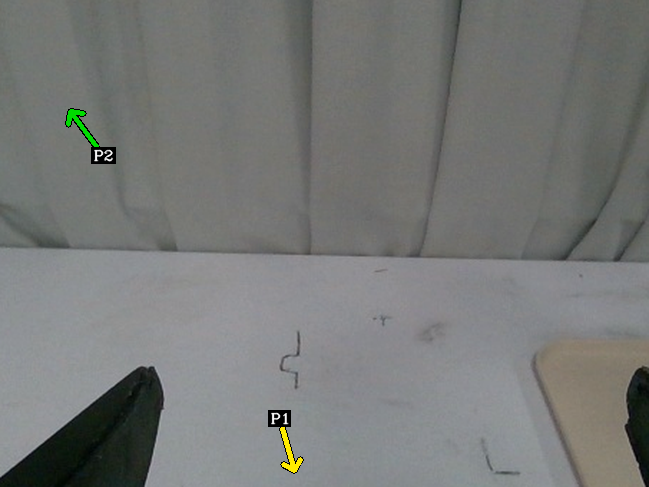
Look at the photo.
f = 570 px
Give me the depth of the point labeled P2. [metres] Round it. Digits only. 0.50
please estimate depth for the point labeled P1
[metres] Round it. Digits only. 0.38
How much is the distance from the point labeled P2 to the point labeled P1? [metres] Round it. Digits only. 0.35
